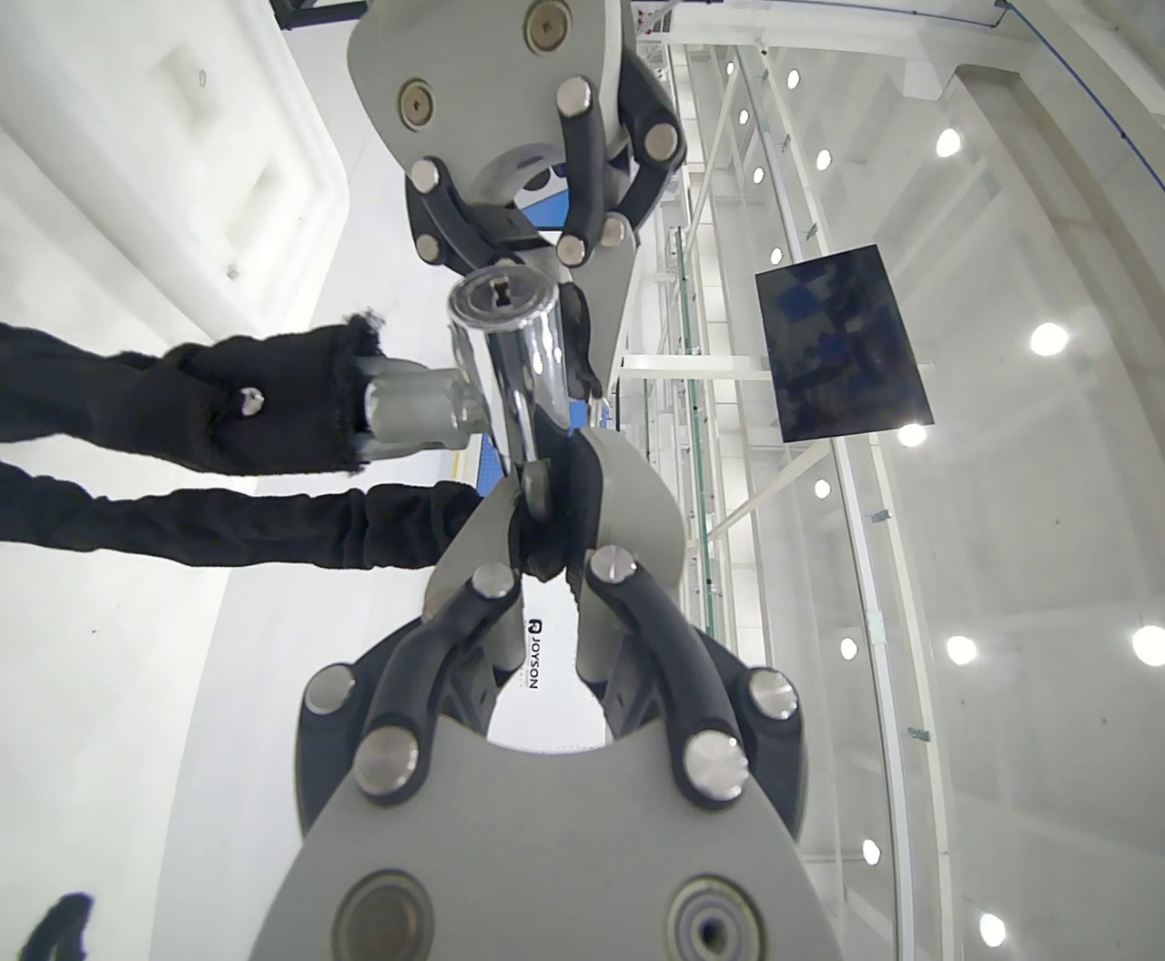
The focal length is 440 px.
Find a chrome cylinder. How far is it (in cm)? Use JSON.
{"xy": [503, 311], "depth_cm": 8.0}
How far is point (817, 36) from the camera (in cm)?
343.8
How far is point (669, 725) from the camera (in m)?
0.064
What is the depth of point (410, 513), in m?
0.162
